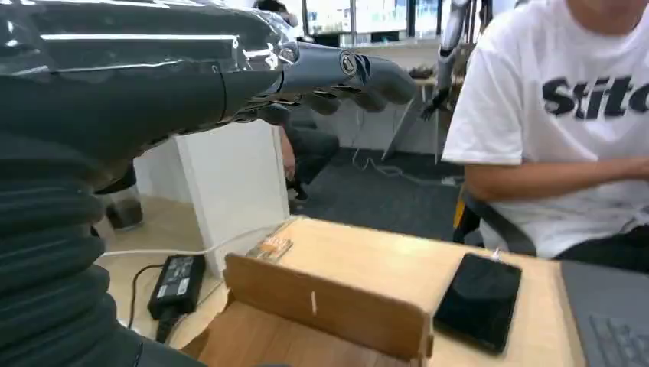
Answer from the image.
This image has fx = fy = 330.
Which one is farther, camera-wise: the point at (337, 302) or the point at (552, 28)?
the point at (552, 28)
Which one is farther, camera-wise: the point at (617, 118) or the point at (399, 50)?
the point at (399, 50)
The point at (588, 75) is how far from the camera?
roughly 50.6 centimeters
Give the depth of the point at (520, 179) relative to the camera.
roughly 57.6 centimeters
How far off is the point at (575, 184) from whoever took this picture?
roughly 54.5 centimeters
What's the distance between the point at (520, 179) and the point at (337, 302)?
roughly 46.5 centimeters
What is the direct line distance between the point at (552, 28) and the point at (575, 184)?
roughly 25.5 centimeters
